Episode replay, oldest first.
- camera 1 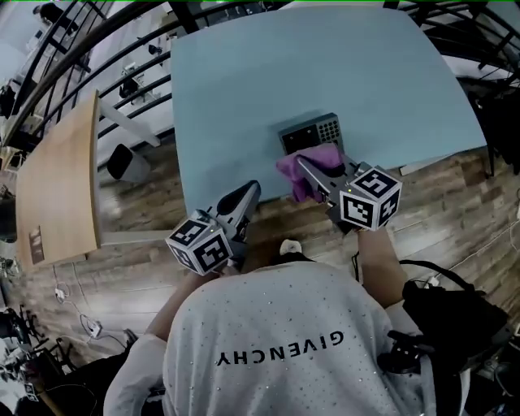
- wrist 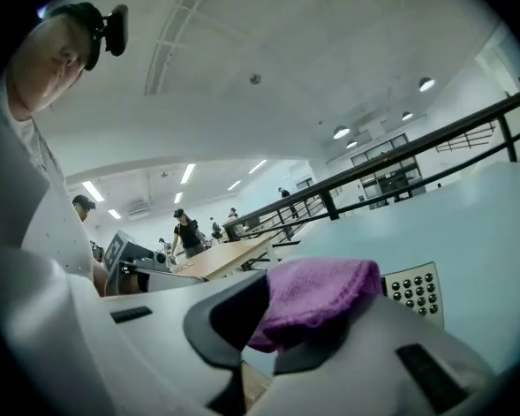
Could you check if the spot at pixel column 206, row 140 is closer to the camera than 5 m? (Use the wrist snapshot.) yes
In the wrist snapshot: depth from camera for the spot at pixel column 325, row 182 0.81 m
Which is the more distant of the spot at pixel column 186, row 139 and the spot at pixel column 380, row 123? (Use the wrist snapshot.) the spot at pixel column 380, row 123
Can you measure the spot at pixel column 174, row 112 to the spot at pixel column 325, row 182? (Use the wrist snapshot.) 2.46 m
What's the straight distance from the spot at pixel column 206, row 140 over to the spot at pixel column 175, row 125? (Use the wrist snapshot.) 0.57 m
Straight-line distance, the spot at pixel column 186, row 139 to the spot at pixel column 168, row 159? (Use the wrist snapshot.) 0.44 m
